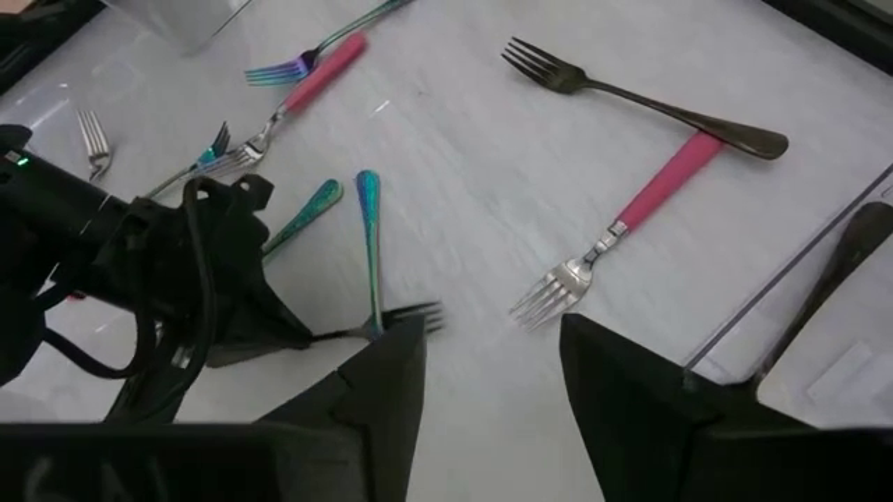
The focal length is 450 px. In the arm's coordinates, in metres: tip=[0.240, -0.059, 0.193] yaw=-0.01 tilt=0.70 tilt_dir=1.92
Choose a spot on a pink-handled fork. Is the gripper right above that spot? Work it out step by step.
Pink-handled fork: at (560, 290)
Spot straight below the gripper: (552, 367)
Gap right in the image ≈ 0.008 m
Gap up in the image ≈ 0.050 m
Image right, in the arm's axes = (cos(yaw), sin(yaw)) = (cos(-0.01), sin(-0.01)) = (1.000, -0.010)
Image up, in the arm's axes = (-sin(yaw), cos(yaw)) = (0.010, 1.000)
Move = gap right × image right + gap up × image up = 0.008 × (1.000, -0.010) + 0.050 × (0.010, 1.000) = (0.009, 0.050) m
Target = tip + move = (0.240, -0.059) + (0.009, 0.050) = (0.249, -0.009) m
Distance to move = √(0.009² + 0.050²) = 0.051 m
Lined up (within 0.02 m)? 0.051 ≥ 0.02, so no
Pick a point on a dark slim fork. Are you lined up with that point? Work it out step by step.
Dark slim fork: at (563, 77)
Spot straight below the gripper: (552, 367)
Gap right in the image ≈ 0.021 m
Gap up in the image ≈ 0.216 m
Image right, in the arm's axes = (cos(yaw), sin(yaw)) = (cos(-0.01), sin(-0.01)) = (1.000, -0.010)
Image up, in the arm's axes = (-sin(yaw), cos(yaw)) = (0.010, 1.000)
Move = gap right × image right + gap up × image up = 0.021 × (1.000, -0.010) + 0.216 × (0.010, 1.000) = (0.023, 0.216) m
Target = tip + move = (0.240, -0.059) + (0.023, 0.216) = (0.263, 0.157) m
Distance to move = √(0.023² + 0.216²) = 0.217 m
Lined up (within 0.02 m)? 0.217 ≥ 0.02, so no
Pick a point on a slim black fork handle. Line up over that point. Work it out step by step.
Slim black fork handle: at (758, 141)
Spot straight below the gripper: (552, 367)
Gap right in the image ≈ 0.140 m
Gap up in the image ≈ 0.140 m
Image right, in the arm's axes = (cos(yaw), sin(yaw)) = (cos(-0.01), sin(-0.01)) = (1.000, -0.010)
Image up, in the arm's axes = (-sin(yaw), cos(yaw)) = (0.010, 1.000)
Move = gap right × image right + gap up × image up = 0.140 × (1.000, -0.010) + 0.140 × (0.010, 1.000) = (0.141, 0.139) m
Target = tip + move = (0.240, -0.059) + (0.141, 0.139) = (0.381, 0.080) m
Distance to move = √(0.141² + 0.139²) = 0.198 m
Already lined up (within 0.02 m)? 0.198 ≥ 0.02, so no
